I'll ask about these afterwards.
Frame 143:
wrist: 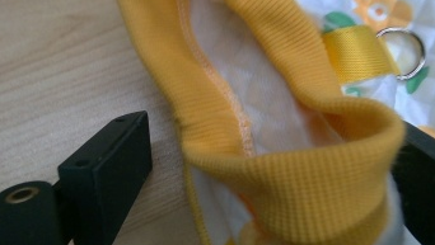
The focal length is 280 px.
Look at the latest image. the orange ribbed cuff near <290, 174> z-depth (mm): 52
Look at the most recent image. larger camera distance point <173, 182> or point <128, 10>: point <173, 182>
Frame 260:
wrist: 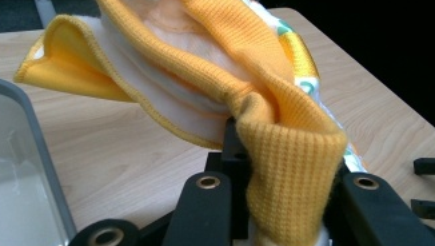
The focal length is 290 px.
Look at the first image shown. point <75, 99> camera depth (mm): 110
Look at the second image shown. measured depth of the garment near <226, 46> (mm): 101
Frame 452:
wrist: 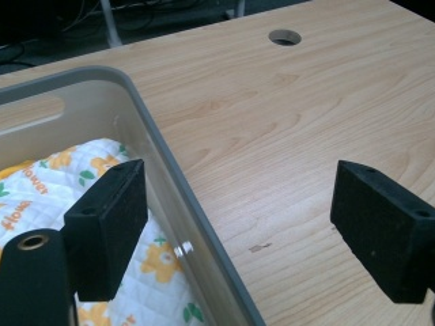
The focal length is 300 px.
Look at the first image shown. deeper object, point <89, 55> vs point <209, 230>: point <89, 55>
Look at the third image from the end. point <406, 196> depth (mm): 73
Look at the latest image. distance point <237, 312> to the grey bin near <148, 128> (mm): 128
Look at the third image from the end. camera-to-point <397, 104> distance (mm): 117
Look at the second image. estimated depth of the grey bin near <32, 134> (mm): 197
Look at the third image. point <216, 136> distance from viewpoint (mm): 316
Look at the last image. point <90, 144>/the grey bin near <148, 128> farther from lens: point <90, 144>
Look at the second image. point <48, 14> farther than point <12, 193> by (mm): 1151
